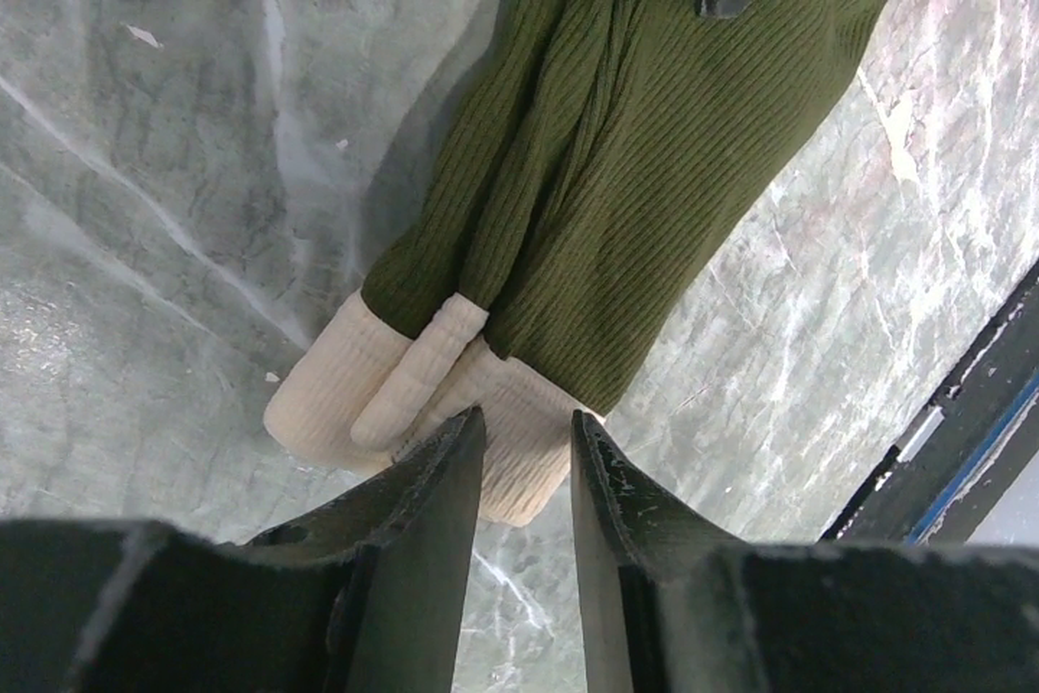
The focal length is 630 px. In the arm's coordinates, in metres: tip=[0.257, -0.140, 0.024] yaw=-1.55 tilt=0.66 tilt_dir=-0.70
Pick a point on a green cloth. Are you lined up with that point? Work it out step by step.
Green cloth: at (642, 109)
Spot straight below the gripper: (524, 423)
Offset right in the picture ≈ 0.031 m
Offset up in the picture ≈ 0.069 m
Picture right, in the arm's axes = (cos(yaw), sin(yaw)) = (cos(-1.55), sin(-1.55)) = (0.021, -1.000)
Picture up, in the arm's axes = (-sin(yaw), cos(yaw)) = (1.000, 0.021)
Move = offset right × picture right + offset up × picture up = 0.031 × (0.021, -1.000) + 0.069 × (1.000, 0.021) = (0.070, -0.030) m
Target = tip + move = (0.257, -0.140) + (0.070, -0.030) = (0.327, -0.170) m
Length of the move = √(0.070² + (-0.030)²) = 0.076 m
Lined up (within 0.02 m)? 0.076 ≥ 0.02, so no
